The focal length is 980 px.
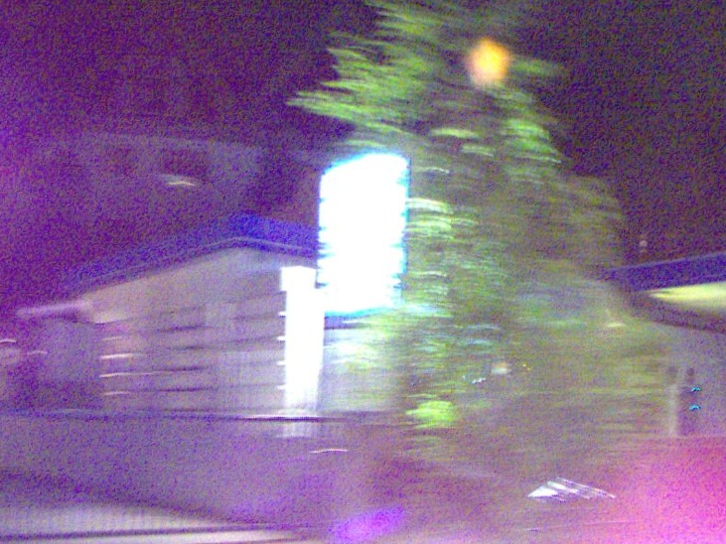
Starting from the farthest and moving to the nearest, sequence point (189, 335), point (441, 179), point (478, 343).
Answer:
point (189, 335) > point (478, 343) > point (441, 179)

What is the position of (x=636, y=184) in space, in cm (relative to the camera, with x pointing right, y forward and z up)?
(991, 3965, 299)

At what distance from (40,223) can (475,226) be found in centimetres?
2298

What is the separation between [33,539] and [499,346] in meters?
5.14

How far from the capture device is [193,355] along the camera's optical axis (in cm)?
1468

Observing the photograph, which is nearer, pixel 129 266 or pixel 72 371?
pixel 72 371

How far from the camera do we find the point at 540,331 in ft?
34.8

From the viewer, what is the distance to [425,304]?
1014 cm

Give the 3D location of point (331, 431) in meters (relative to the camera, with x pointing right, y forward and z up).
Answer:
(-0.37, 11.11, -1.74)

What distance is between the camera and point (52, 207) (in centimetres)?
3038

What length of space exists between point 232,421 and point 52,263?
2250cm

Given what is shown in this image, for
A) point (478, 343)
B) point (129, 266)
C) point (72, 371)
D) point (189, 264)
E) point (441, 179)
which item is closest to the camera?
point (441, 179)

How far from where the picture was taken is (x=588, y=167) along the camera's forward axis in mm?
9206

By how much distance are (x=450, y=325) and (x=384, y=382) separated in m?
1.59

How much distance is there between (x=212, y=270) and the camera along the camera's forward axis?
2177 cm

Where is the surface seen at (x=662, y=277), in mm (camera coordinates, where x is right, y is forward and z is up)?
(8846, 31893, -287)

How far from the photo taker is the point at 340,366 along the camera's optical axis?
12307 millimetres

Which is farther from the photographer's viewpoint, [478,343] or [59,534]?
[478,343]

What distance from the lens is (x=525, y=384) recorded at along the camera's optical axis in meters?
10.7

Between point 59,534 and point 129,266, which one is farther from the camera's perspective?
point 129,266

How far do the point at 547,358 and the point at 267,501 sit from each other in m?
3.75

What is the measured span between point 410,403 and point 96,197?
28.4 m

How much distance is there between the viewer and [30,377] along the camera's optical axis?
66.3ft
